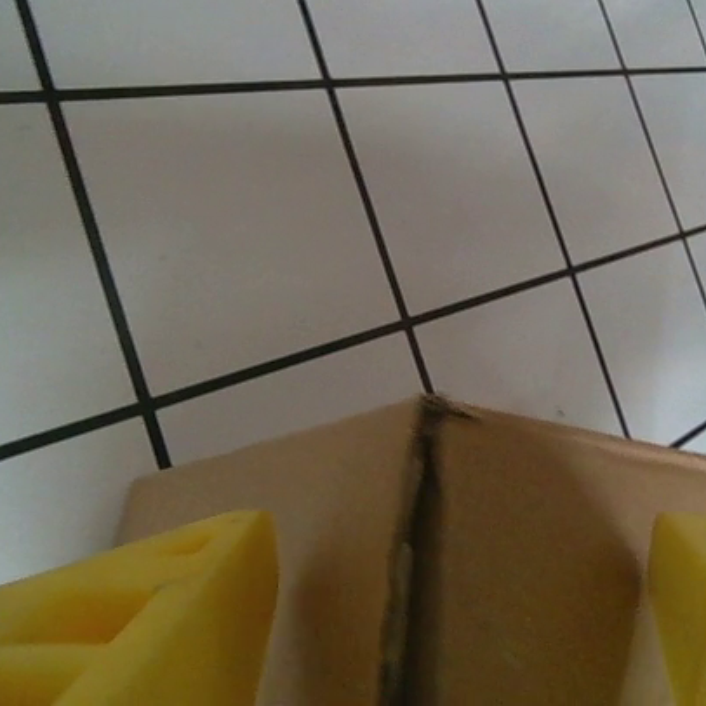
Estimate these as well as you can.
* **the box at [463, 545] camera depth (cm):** 8
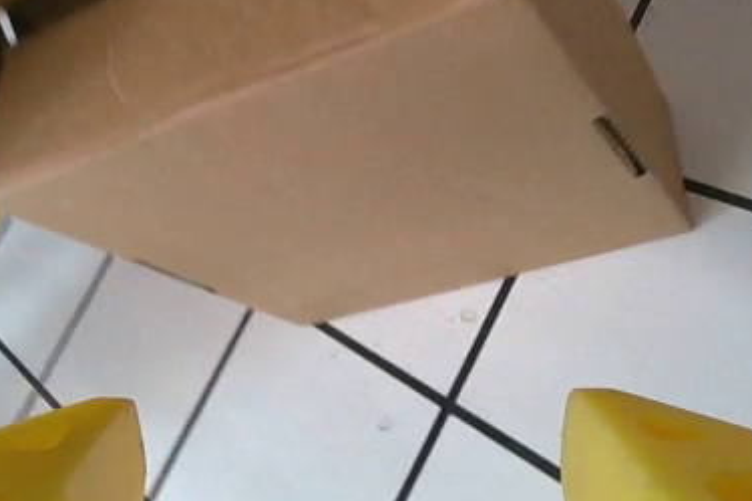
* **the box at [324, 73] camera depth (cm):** 16
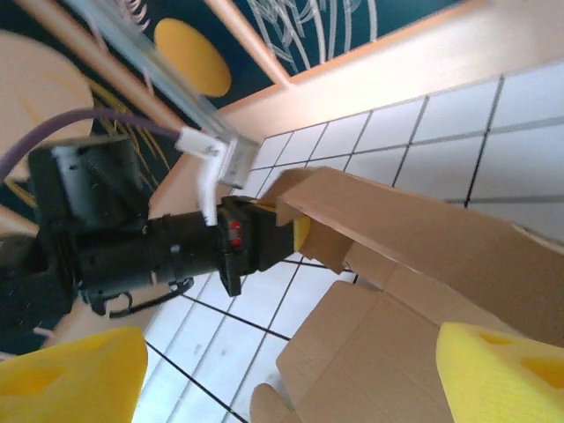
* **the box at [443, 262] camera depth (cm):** 16
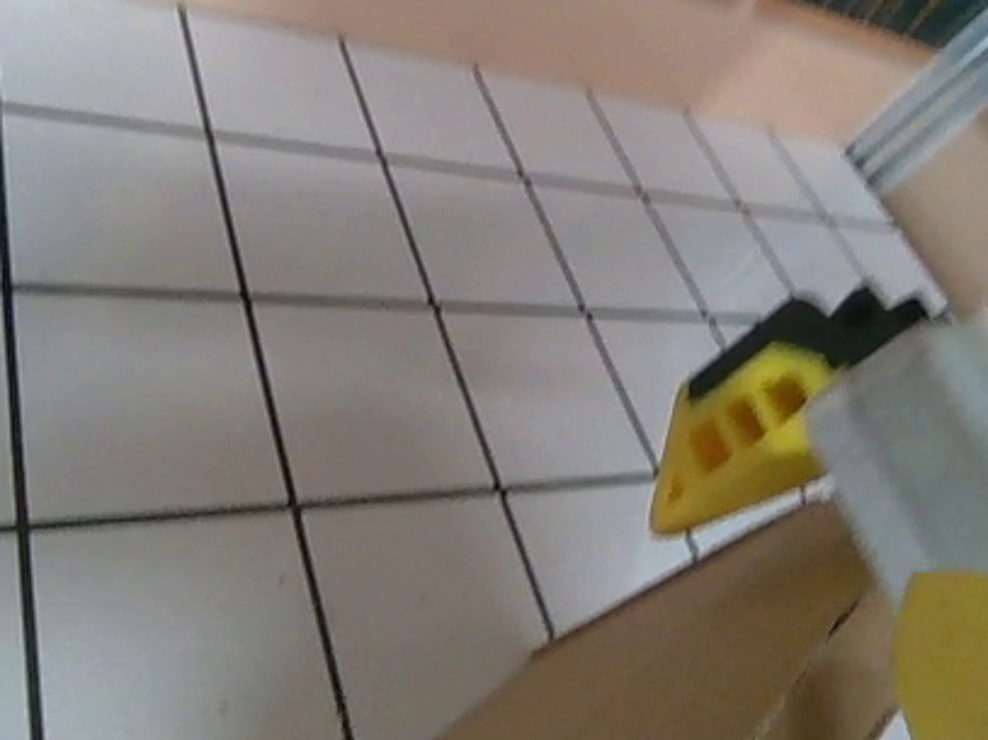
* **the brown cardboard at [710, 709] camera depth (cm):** 18
